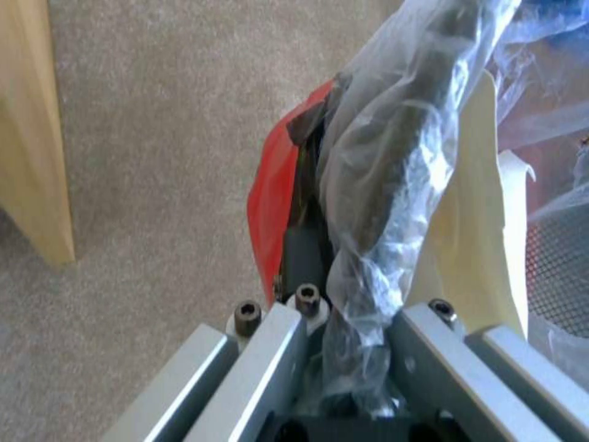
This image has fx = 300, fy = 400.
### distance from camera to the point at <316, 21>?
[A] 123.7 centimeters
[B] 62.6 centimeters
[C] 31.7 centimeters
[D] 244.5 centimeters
B

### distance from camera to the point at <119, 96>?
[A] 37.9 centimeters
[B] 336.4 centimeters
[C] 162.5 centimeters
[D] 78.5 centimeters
A

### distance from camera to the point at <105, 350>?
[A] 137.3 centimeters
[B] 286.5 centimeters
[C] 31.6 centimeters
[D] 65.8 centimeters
C

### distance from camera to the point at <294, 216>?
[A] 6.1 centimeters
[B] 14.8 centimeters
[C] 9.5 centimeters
B

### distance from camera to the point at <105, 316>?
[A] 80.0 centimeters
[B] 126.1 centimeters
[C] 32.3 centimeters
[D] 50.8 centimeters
C

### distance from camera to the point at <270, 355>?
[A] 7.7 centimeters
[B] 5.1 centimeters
A

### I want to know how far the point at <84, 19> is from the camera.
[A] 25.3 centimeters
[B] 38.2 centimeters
B

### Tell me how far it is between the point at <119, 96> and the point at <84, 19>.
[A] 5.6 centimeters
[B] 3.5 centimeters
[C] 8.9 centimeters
C

